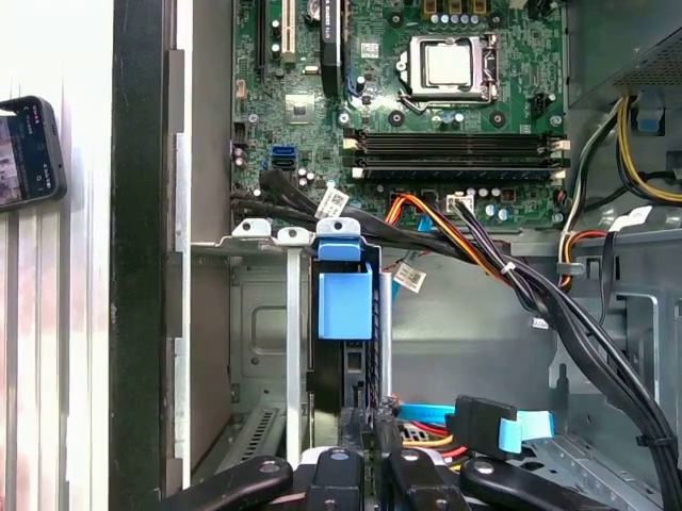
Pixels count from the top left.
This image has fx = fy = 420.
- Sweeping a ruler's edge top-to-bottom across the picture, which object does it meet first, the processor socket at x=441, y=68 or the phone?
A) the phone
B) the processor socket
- B
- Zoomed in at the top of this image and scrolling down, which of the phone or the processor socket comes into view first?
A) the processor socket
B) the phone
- A
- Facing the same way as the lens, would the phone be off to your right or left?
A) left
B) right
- A
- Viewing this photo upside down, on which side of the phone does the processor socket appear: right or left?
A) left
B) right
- A
